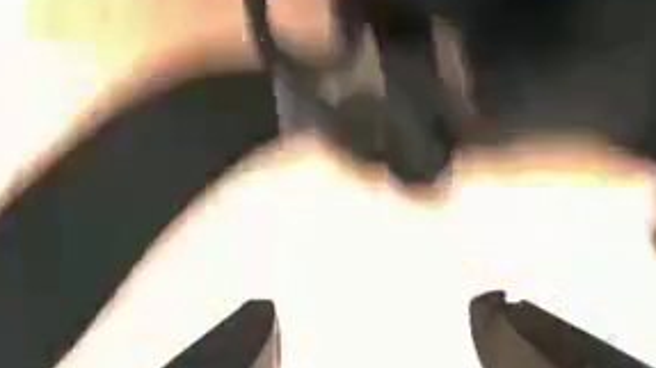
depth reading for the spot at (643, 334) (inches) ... 8.9
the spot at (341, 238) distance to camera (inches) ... 6.7
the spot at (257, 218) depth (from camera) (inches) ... 6.3
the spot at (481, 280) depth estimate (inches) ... 7.5
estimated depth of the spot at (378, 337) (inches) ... 6.9
